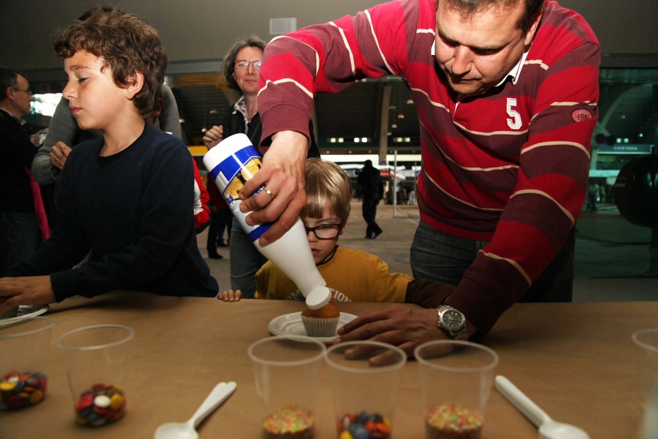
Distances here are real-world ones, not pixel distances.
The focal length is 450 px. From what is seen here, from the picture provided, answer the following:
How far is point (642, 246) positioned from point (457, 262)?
442 centimetres

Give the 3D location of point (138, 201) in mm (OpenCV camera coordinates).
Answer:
(-583, -55, 1382)

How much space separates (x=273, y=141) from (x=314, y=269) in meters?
0.27

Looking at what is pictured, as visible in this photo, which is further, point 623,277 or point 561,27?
point 623,277

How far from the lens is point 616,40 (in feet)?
13.6

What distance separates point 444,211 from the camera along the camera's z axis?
1.50 m

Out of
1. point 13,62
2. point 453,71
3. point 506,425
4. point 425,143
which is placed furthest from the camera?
point 13,62

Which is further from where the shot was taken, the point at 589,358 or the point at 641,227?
the point at 641,227

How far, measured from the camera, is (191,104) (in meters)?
7.00

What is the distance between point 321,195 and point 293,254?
0.72 meters

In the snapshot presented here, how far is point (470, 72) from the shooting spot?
978 mm

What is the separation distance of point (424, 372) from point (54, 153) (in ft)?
5.92

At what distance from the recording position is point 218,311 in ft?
3.76

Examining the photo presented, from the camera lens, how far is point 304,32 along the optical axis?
1134 millimetres

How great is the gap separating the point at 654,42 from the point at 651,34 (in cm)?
7

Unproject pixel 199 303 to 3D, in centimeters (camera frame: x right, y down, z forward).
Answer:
(-35, 23, 123)

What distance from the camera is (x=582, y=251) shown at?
4.91 meters

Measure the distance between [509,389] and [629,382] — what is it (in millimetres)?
236

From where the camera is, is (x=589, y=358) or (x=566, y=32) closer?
(x=589, y=358)

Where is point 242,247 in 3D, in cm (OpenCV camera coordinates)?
(-43, 14, 223)

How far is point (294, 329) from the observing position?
1014 mm

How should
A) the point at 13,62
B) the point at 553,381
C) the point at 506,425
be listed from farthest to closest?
the point at 13,62, the point at 553,381, the point at 506,425

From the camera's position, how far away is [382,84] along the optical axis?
258 inches
